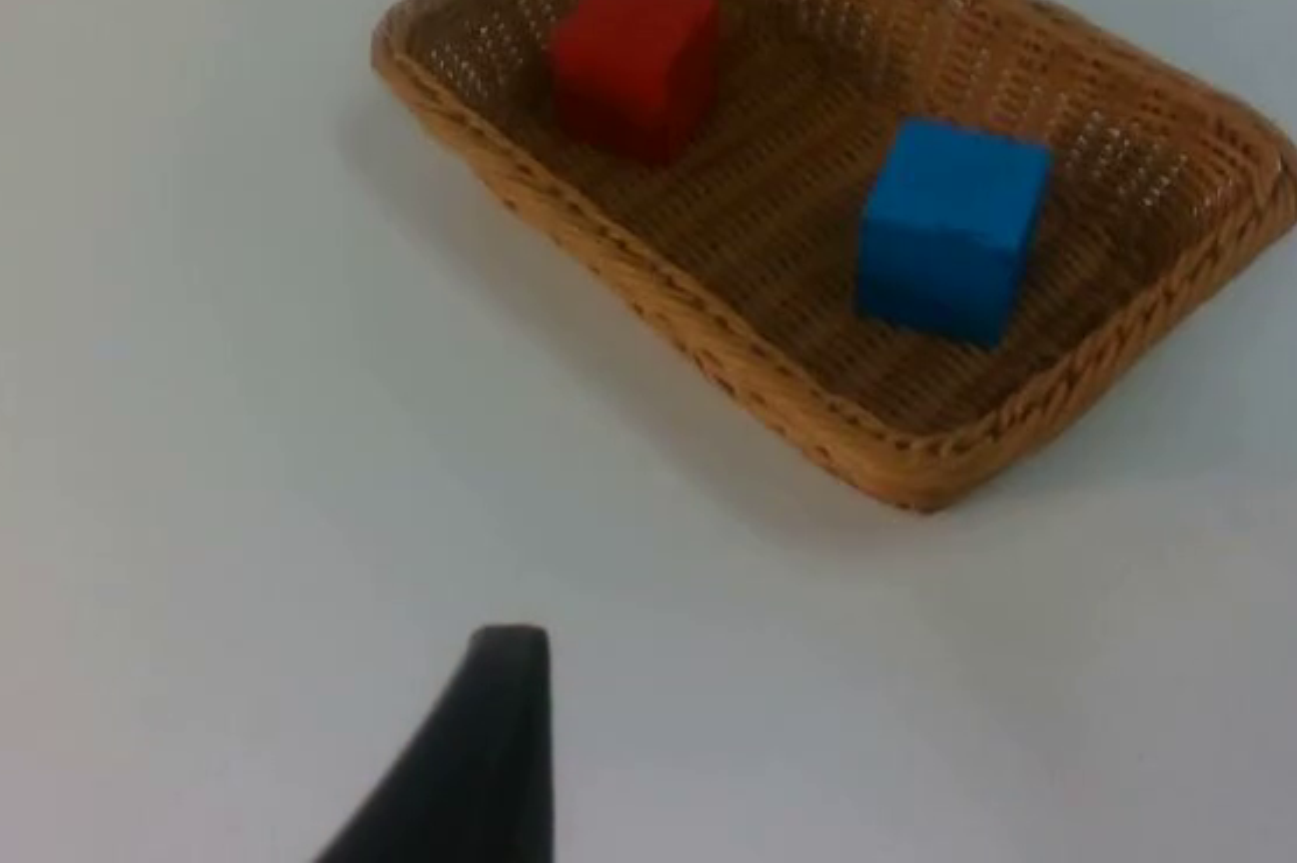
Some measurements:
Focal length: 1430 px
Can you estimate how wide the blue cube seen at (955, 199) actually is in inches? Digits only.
2.0
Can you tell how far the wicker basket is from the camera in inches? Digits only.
22.6
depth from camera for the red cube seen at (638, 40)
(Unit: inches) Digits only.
20.8
